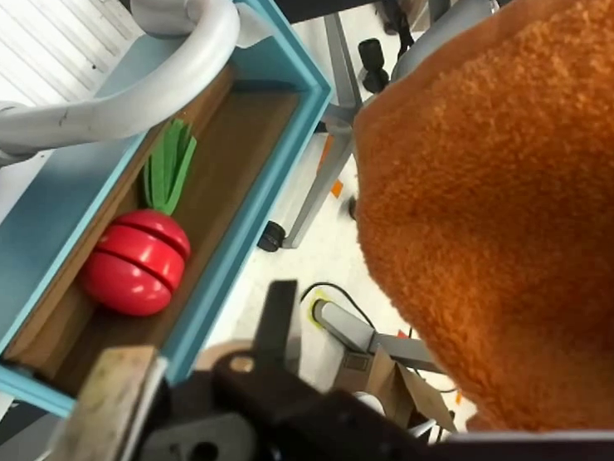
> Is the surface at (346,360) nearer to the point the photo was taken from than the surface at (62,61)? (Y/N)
N.
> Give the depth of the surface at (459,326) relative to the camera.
Roughly 5.3 inches.
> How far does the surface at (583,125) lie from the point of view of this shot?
Roughly 4.3 inches.
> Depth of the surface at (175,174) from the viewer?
Roughly 14.5 inches.
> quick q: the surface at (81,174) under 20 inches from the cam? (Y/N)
Y.
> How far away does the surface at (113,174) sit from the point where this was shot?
Roughly 11.9 inches.
